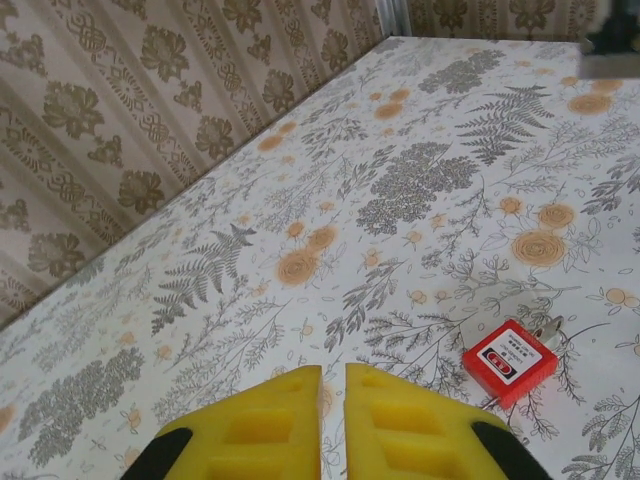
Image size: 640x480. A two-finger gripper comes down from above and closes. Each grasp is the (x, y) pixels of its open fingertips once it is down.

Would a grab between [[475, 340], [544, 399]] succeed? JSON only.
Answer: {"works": true}

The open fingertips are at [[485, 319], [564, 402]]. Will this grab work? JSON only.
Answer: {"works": true}

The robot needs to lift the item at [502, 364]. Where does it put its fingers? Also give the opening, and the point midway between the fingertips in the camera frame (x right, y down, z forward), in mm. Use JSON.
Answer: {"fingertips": [[478, 314], [548, 431]], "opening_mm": 89, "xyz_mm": [127, 85, 264]}

